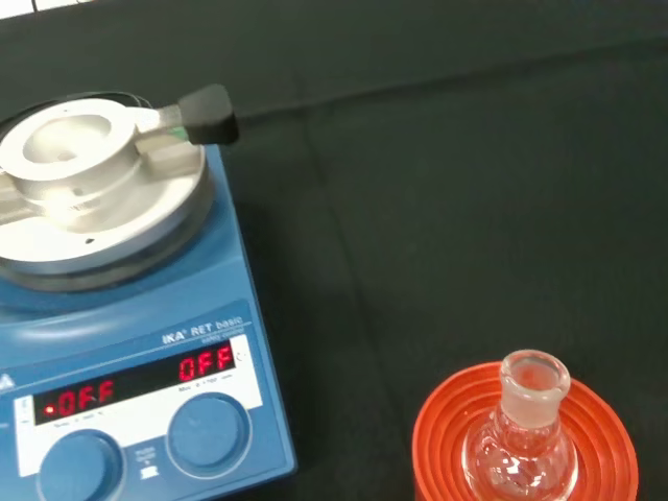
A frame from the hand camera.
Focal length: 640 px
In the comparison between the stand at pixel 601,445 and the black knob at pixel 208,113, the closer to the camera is the stand.
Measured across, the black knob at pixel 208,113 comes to 3.0 centimeters.
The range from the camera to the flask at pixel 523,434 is 26.4 centimeters.
